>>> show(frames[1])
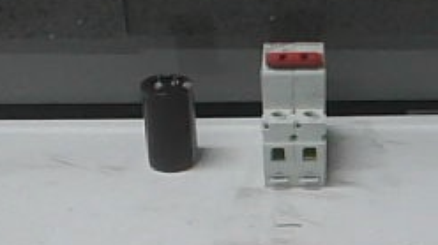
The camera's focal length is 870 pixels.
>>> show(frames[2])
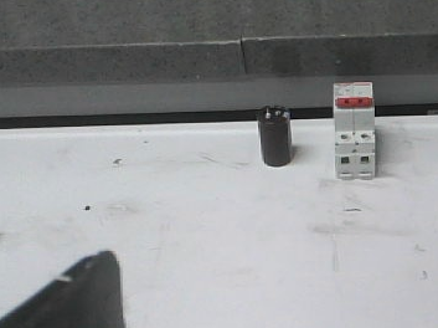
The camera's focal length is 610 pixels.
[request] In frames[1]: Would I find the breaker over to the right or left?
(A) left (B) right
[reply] B
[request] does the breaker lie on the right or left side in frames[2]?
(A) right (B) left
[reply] A
